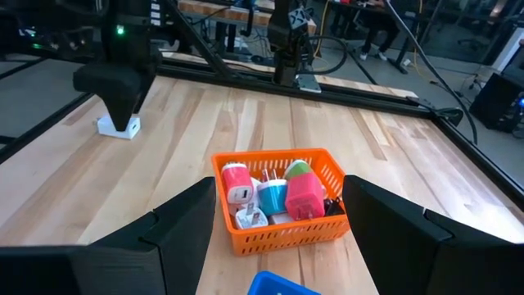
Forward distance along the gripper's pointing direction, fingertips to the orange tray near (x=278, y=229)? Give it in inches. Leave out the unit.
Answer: 4
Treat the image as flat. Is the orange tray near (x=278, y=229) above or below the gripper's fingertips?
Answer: Below.
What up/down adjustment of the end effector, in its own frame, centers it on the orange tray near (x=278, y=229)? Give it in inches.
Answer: 4 down
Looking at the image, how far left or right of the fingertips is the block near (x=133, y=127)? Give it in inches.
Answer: 8 to the left
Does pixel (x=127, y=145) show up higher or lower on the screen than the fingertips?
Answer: Higher.
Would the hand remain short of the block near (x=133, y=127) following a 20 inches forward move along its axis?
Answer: No.
